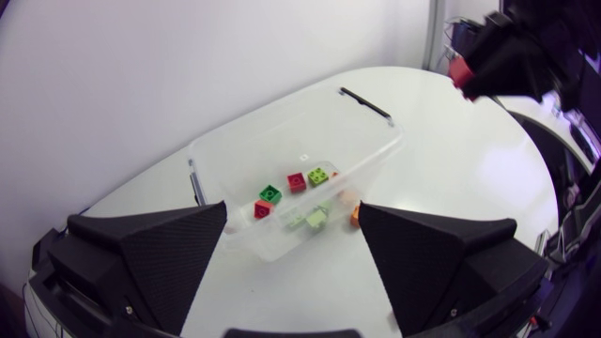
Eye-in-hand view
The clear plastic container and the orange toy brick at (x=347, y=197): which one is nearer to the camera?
orange toy brick
